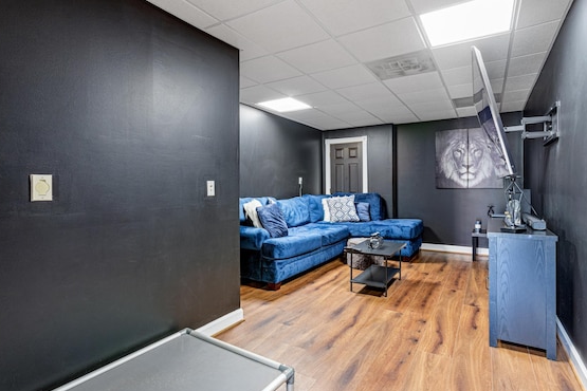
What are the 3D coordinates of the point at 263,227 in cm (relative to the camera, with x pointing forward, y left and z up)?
(381, 35, -40)

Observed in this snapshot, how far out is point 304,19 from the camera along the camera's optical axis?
7.50ft

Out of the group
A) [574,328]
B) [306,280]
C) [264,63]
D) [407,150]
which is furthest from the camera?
[407,150]

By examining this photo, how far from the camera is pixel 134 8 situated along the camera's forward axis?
2040 mm

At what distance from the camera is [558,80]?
2.37 m

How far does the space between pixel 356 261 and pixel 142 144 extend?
3251 millimetres

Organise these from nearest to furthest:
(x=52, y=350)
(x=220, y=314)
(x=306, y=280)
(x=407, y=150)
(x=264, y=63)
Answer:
1. (x=52, y=350)
2. (x=220, y=314)
3. (x=264, y=63)
4. (x=306, y=280)
5. (x=407, y=150)

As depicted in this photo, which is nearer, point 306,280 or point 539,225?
point 539,225

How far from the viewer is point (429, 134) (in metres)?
5.65

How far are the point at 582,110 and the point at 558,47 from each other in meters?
0.97

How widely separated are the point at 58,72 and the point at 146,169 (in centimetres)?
67

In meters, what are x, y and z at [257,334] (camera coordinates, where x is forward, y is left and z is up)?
(2.45, 0.28, -1.10)

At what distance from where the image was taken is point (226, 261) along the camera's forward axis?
268 cm

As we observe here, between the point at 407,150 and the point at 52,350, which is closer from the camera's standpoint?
the point at 52,350

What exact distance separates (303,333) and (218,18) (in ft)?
8.05

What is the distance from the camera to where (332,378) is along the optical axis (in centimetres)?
185

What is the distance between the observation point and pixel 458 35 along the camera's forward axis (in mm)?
2480

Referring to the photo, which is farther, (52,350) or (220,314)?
(220,314)

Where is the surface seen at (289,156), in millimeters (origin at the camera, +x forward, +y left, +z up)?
(5664, 64, 695)

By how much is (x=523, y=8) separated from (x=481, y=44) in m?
0.50

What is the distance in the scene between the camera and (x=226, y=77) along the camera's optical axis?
2.68 metres

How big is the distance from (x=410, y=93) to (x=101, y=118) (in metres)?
3.53

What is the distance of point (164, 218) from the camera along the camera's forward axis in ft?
7.16
